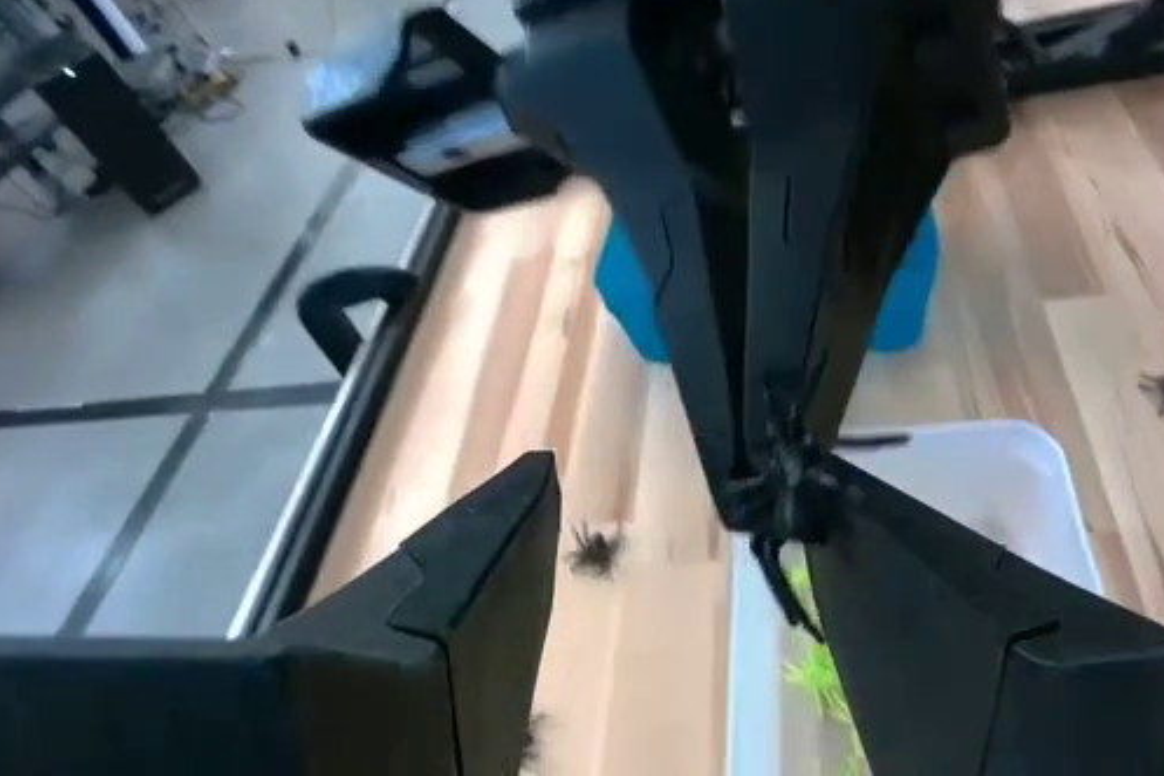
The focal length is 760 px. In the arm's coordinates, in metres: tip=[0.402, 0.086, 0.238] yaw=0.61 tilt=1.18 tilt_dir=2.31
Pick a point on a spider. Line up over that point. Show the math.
Spider: at (785, 495)
Where the gripper would land: (688, 492)
Error right in the image ≈ 0.013 m
Error up in the image ≈ -0.007 m
Image right, in the arm's axes = (cos(yaw), sin(yaw)) = (cos(0.61), sin(0.61)) = (0.820, 0.573)
Image up, in the arm's axes = (-sin(yaw), cos(yaw)) = (-0.573, 0.820)
Move = error right × image right + error up × image up = 0.013 × (0.820, 0.573) + (-0.007) × (-0.573, 0.820) = (0.015, 0.002) m
Target = tip + move = (0.402, 0.086) + (0.015, 0.002) = (0.417, 0.088) m
Distance to move = √(0.015² + 0.002²) = 0.015 m
Lined up to begin with (within 0.02 m)? 0.015 < 0.02, so yes
